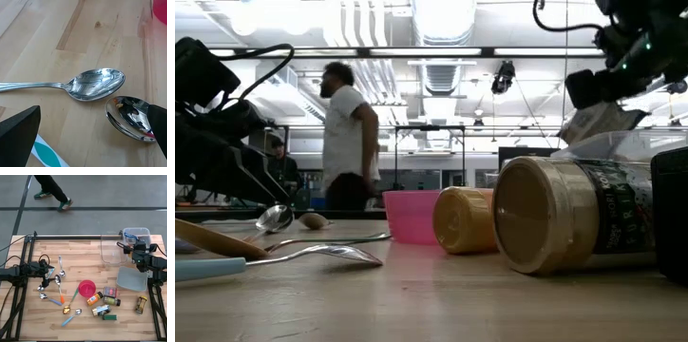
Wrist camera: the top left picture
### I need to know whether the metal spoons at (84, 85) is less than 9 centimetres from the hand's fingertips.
yes

